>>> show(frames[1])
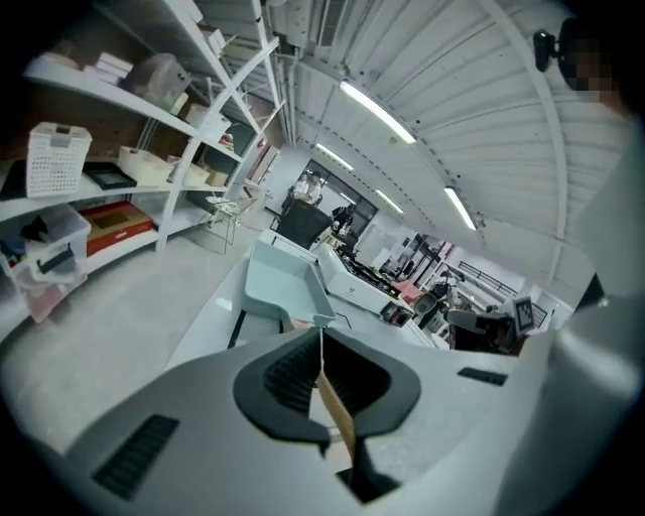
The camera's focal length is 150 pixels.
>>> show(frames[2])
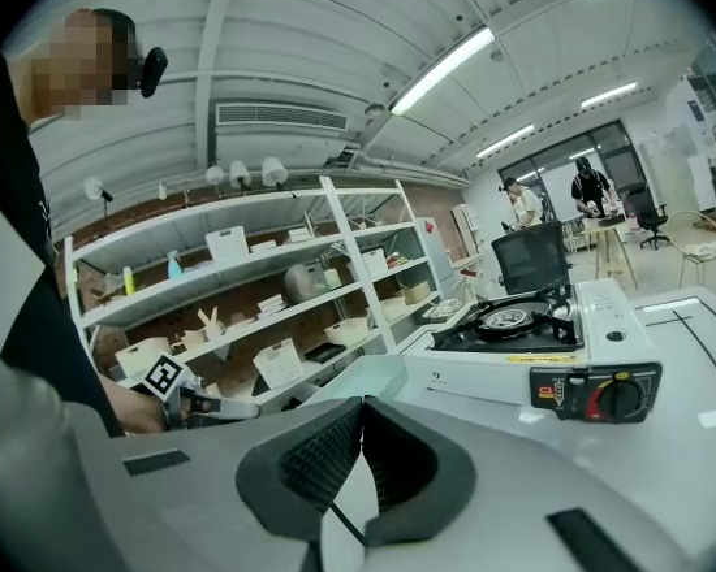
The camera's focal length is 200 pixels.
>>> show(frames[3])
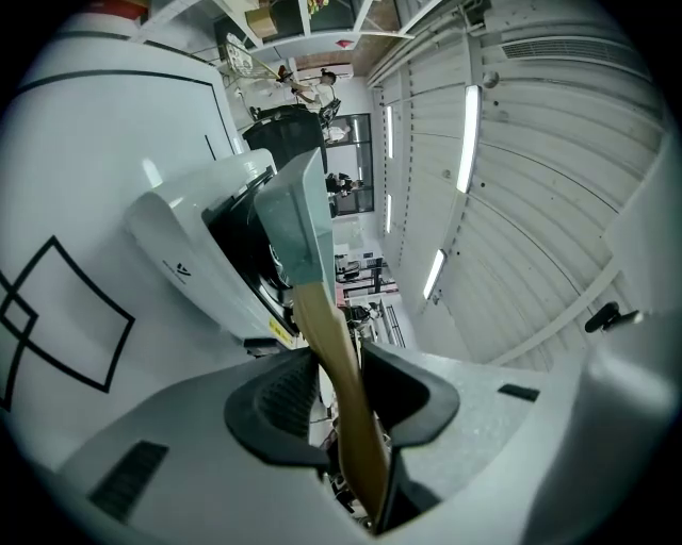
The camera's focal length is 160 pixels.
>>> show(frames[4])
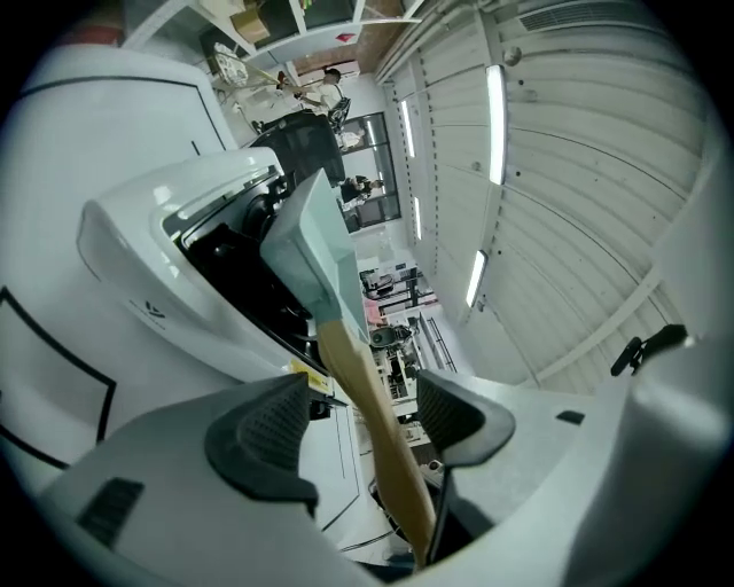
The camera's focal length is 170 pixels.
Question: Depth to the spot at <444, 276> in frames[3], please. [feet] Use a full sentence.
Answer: The distance from the camera to the spot at <444, 276> in frames[3] comes out to 9.2 feet.

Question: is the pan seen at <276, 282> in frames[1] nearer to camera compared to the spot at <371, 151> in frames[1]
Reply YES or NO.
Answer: YES

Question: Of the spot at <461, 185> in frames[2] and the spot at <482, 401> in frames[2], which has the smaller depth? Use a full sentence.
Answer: Between the spot at <461, 185> in frames[2] and the spot at <482, 401> in frames[2], the one that comes first in depth is the spot at <482, 401> in frames[2].

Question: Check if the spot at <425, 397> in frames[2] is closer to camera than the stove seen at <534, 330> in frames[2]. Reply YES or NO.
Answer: NO

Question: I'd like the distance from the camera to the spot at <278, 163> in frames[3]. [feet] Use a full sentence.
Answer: Measured from the camera, the spot at <278, 163> in frames[3] is 3.8 feet away.

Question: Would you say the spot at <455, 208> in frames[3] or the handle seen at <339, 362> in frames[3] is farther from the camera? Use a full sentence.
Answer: Ranking the spot at <455, 208> in frames[3] and the handle seen at <339, 362> in frames[3] by depth, the farther comes out as the spot at <455, 208> in frames[3].

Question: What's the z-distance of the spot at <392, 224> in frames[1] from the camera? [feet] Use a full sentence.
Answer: The spot at <392, 224> in frames[1] appears at a camera distance of 16.6 feet.

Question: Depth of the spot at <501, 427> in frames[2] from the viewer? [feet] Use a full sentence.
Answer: The spot at <501, 427> in frames[2] lies at roughly 0.6 feet from the camera.

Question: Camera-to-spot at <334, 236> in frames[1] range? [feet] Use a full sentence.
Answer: The z-distance from the camera to the spot at <334, 236> in frames[1] is 10.0 feet.

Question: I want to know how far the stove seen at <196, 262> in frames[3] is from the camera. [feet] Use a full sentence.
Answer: The stove seen at <196, 262> in frames[3] appears at a camera distance of 0.4 feet.

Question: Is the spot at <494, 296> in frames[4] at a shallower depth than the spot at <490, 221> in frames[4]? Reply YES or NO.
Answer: NO

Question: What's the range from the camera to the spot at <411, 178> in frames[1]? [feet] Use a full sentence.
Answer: From the lens, the spot at <411, 178> in frames[1] is about 10.1 feet away.

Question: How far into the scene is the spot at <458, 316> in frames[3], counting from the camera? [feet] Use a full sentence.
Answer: The estimated depth of the spot at <458, 316> in frames[3] from the camera is 8.1 feet.

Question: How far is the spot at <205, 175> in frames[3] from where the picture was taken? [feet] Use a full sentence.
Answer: The spot at <205, 175> in frames[3] lies at roughly 0.3 feet from the camera.

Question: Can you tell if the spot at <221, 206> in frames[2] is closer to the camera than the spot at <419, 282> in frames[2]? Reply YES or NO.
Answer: YES

